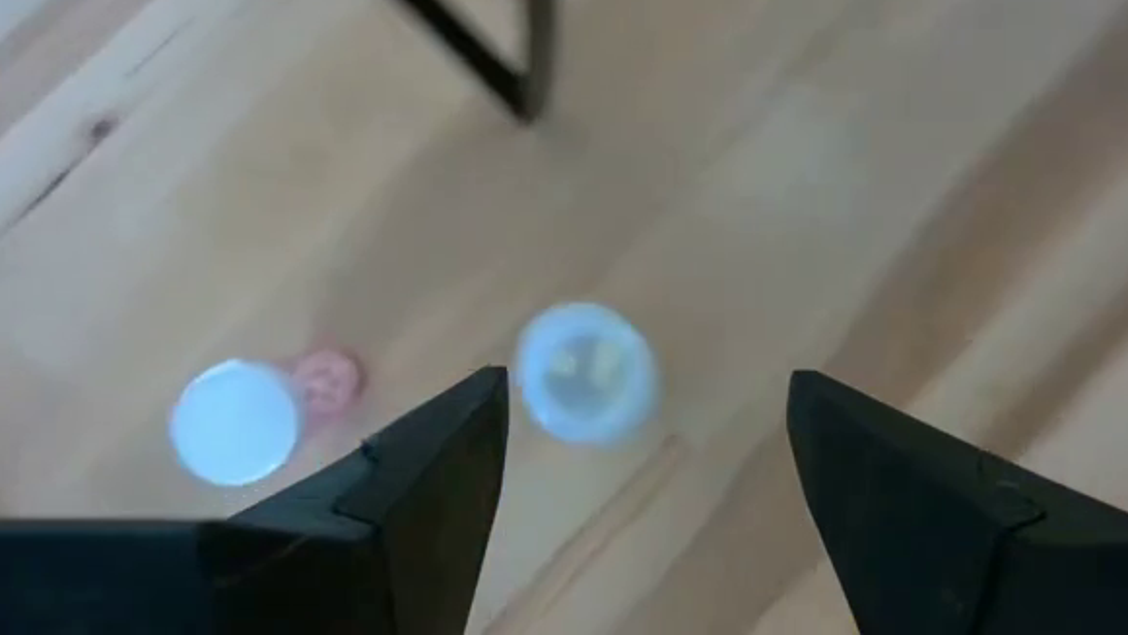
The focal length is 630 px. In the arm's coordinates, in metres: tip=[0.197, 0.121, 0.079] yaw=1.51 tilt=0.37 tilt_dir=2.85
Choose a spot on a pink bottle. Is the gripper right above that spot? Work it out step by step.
Pink bottle: pixel (241, 418)
Spot straight below the gripper: (606, 350)
Gap right in the image ~ -0.088 m
Gap up in the image ~ -0.008 m
Image right, in the arm's axes = (cos(yaw), sin(yaw)) = (cos(1.51), sin(1.51)) = (0.061, 0.998)
Image up, in the arm's axes = (-sin(yaw), cos(yaw)) = (-0.998, 0.061)
Move = gap right * image right + gap up * image up = -0.088 * (0.061, 0.998) + (-0.008) * (-0.998, 0.061) = (0.003, -0.088) m
New position = tip + move = (0.197, 0.121) + (0.003, -0.088) = (0.200, 0.033) m
Length of the move = sqrt(0.003**2 + (-0.088)**2) = 0.088 m
Lined up (within 0.02 m)? 0.088 >= 0.02, so no
